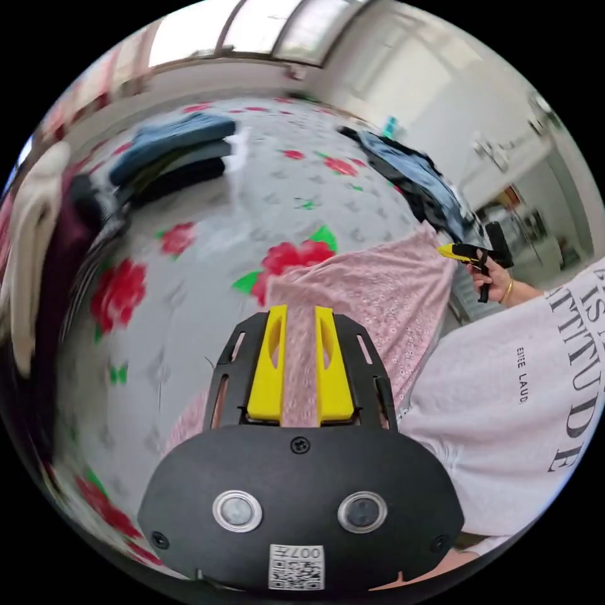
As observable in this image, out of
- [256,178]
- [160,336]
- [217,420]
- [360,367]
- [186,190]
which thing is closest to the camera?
[217,420]

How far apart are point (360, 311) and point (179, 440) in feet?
1.208

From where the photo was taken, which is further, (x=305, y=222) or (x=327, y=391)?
(x=305, y=222)

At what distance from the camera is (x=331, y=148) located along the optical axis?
0.560 metres

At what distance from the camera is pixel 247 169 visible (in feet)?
1.221

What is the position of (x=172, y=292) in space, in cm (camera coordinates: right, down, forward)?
(-20.9, -2.3, 23.5)

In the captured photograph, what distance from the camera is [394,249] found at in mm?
414

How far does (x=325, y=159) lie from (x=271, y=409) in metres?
0.722

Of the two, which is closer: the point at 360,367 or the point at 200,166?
the point at 360,367

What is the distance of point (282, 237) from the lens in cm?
32.2

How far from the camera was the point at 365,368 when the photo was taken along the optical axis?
7.8 centimetres

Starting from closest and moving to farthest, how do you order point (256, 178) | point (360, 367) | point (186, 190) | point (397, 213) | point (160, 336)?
point (360, 367), point (160, 336), point (186, 190), point (256, 178), point (397, 213)

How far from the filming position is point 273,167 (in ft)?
1.311

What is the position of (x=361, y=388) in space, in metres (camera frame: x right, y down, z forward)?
(0.025, 0.035, 0.070)

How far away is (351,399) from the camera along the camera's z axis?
66 millimetres

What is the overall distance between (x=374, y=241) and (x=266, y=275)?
0.283m

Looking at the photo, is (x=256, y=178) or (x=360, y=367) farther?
(x=256, y=178)

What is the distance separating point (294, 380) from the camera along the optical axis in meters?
0.247

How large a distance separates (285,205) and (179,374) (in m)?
0.382

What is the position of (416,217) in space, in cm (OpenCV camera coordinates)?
(43.5, -34.4, 54.7)

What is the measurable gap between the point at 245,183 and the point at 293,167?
0.573ft

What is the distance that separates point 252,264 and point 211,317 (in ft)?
0.366

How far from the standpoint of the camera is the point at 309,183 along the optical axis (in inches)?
16.17
